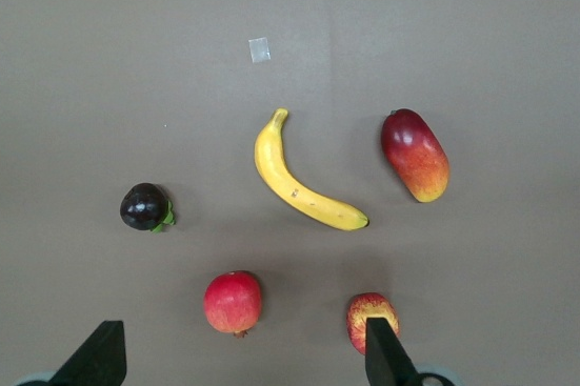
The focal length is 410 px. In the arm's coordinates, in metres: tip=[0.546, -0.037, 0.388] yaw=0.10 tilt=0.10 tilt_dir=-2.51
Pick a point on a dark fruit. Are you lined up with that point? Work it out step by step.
Dark fruit: at (145, 205)
Going straight down, the gripper lands at: (290, 184)
Error right in the picture ≈ -0.183 m
Error up in the picture ≈ -0.025 m
Picture right, in the arm's axes = (cos(yaw), sin(yaw)) = (cos(0.10), sin(0.10)) = (0.995, 0.100)
Picture up, in the arm's axes = (-sin(yaw), cos(yaw)) = (-0.100, 0.995)
Move = error right · picture right + error up · picture up = -0.183 · (0.995, 0.100) + (-0.025) · (-0.100, 0.995) = (-0.180, -0.043) m
Target = tip + move = (0.546, -0.037) + (-0.180, -0.043) = (0.366, -0.080) m
Length of the move = √((-0.180)² + (-0.043)²) = 0.185 m
Lined up (within 0.02 m)? 0.185 ≥ 0.02, so no
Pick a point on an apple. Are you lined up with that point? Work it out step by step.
Apple: at (367, 305)
Going straight down, the gripper lands at: (290, 184)
Error right in the picture ≈ 0.099 m
Error up in the picture ≈ -0.158 m
Picture right, in the arm's axes = (cos(yaw), sin(yaw)) = (cos(0.10), sin(0.10)) = (0.995, 0.100)
Picture up, in the arm's axes = (-sin(yaw), cos(yaw)) = (-0.100, 0.995)
Move = error right · picture right + error up · picture up = 0.099 · (0.995, 0.100) + (-0.158) · (-0.100, 0.995) = (0.114, -0.147) m
Target = tip + move = (0.546, -0.037) + (0.114, -0.147) = (0.660, -0.184) m
Length of the move = √(0.114² + (-0.147)²) = 0.186 m
Lined up (within 0.02 m)? 0.186 ≥ 0.02, so no
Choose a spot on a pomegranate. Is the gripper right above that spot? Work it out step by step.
Pomegranate: at (232, 301)
Going straight down, the gripper lands at: (290, 184)
Error right in the picture ≈ -0.073 m
Error up in the picture ≈ -0.145 m
Picture right, in the arm's axes = (cos(yaw), sin(yaw)) = (cos(0.10), sin(0.10)) = (0.995, 0.100)
Picture up, in the arm's axes = (-sin(yaw), cos(yaw)) = (-0.100, 0.995)
Move = error right · picture right + error up · picture up = -0.073 · (0.995, 0.100) + (-0.145) · (-0.100, 0.995) = (-0.058, -0.152) m
Target = tip + move = (0.546, -0.037) + (-0.058, -0.152) = (0.488, -0.189) m
Length of the move = √((-0.058)² + (-0.152)²) = 0.163 m
Lined up (within 0.02 m)? 0.163 ≥ 0.02, so no
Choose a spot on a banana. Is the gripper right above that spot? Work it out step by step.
Banana: at (337, 214)
Going straight down, the gripper lands at: (290, 184)
Error right in the picture ≈ 0.059 m
Error up in the picture ≈ -0.039 m
Picture right, in the arm's axes = (cos(yaw), sin(yaw)) = (cos(0.10), sin(0.10)) = (0.995, 0.100)
Picture up, in the arm's axes = (-sin(yaw), cos(yaw)) = (-0.100, 0.995)
Move = error right · picture right + error up · picture up = 0.059 · (0.995, 0.100) + (-0.039) · (-0.100, 0.995) = (0.063, -0.033) m
Target = tip + move = (0.546, -0.037) + (0.063, -0.033) = (0.609, -0.070) m
Length of the move = √(0.063² + (-0.033)²) = 0.071 m
Lined up (within 0.02 m)? 0.071 ≥ 0.02, so no
